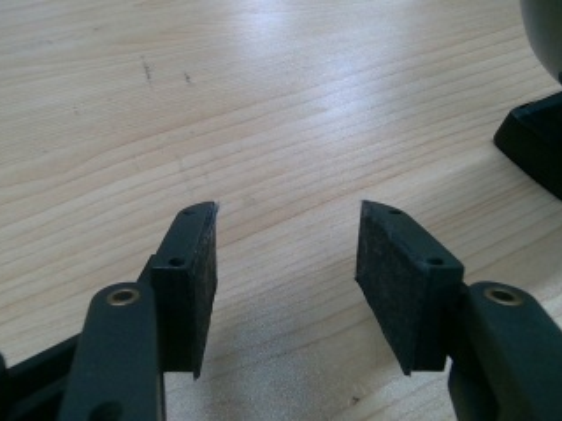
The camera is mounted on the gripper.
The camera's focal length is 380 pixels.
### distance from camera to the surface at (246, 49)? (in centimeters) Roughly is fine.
23 centimeters.

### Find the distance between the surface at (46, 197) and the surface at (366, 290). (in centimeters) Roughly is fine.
13 centimeters.

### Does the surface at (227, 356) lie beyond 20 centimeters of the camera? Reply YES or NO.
NO.

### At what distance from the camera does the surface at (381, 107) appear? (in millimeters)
195 millimeters.

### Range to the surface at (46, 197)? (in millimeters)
154 millimeters.

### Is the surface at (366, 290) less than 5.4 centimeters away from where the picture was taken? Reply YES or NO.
NO.

